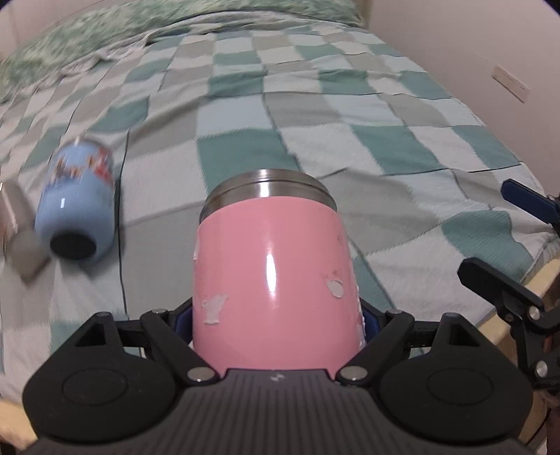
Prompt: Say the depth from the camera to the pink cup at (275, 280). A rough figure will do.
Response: 9 centimetres

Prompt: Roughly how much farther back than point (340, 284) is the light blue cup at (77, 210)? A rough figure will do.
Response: 7 centimetres

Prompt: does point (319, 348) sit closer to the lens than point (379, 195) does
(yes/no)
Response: yes

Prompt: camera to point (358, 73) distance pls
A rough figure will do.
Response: 43 centimetres

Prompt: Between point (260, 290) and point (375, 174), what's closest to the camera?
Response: point (260, 290)

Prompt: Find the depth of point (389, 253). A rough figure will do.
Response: 22 centimetres

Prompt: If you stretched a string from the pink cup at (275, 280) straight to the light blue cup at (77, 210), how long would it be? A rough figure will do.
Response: 18 centimetres

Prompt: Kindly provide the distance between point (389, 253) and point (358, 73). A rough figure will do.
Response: 40 centimetres

